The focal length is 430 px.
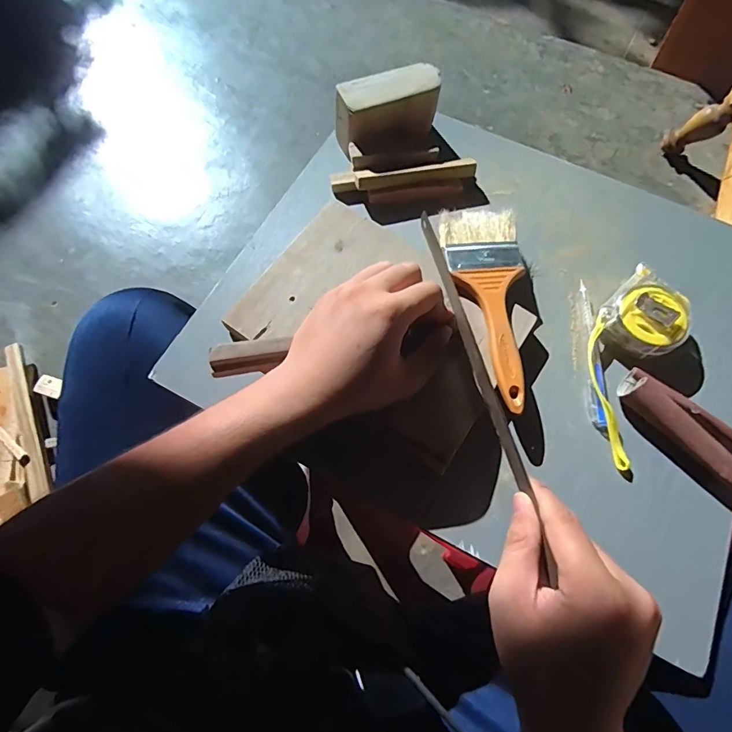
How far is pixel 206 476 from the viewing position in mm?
291

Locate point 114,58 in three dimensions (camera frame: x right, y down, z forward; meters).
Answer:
(-0.791, -0.968, 1.350)

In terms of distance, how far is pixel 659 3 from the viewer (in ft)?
5.825

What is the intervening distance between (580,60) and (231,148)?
1059mm

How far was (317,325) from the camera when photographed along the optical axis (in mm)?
307

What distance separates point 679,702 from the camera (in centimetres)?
29.9

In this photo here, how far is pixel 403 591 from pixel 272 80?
4.424ft

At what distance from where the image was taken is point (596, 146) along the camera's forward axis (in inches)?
45.50

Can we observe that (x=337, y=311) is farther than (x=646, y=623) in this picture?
Yes

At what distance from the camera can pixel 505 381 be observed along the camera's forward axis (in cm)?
33.3

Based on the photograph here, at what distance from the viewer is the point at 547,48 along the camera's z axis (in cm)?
129.9

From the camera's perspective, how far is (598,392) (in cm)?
35.3

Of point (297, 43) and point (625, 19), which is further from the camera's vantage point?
point (625, 19)

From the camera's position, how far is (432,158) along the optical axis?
424 millimetres

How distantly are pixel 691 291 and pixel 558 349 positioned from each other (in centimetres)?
14.7

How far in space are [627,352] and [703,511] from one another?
13.3cm

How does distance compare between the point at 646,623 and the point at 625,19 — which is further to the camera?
the point at 625,19

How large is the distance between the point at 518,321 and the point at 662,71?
1510mm

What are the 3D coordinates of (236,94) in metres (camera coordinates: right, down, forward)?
(-0.373, -0.780, 1.233)

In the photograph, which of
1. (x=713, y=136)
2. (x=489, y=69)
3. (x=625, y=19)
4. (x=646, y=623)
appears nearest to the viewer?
(x=646, y=623)

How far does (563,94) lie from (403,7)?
598 mm

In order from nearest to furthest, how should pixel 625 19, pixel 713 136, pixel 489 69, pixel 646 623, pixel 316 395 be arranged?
1. pixel 646 623
2. pixel 316 395
3. pixel 713 136
4. pixel 489 69
5. pixel 625 19

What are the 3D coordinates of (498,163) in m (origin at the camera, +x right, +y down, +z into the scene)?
(0.141, -0.215, 0.456)
